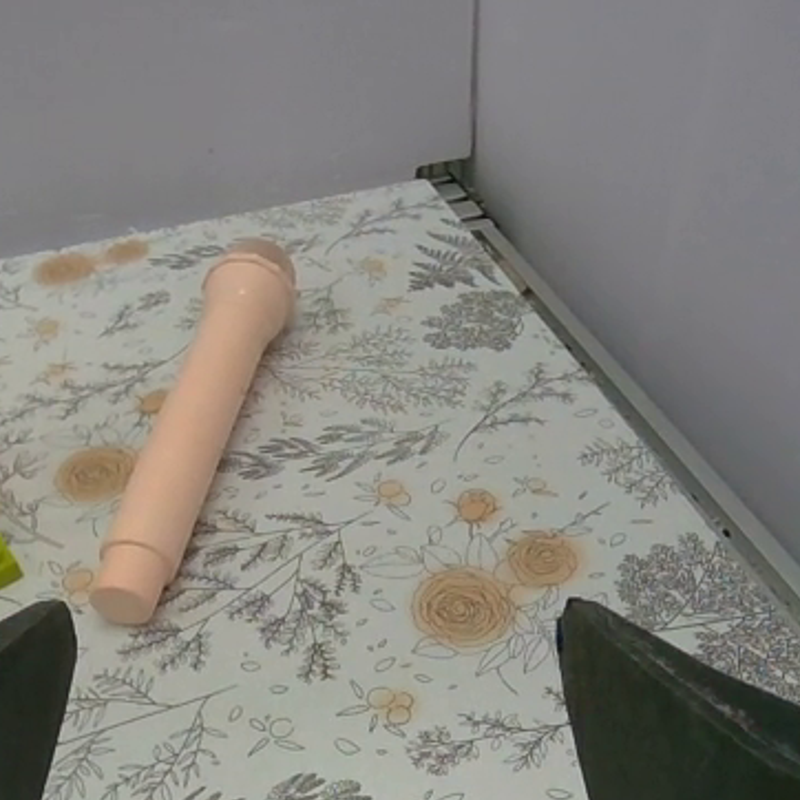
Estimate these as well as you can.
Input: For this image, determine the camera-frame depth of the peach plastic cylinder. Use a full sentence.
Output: The depth of the peach plastic cylinder is 0.435 metres.
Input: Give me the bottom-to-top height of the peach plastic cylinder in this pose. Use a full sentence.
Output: In this pose, the height of the peach plastic cylinder is 0.045 metres.
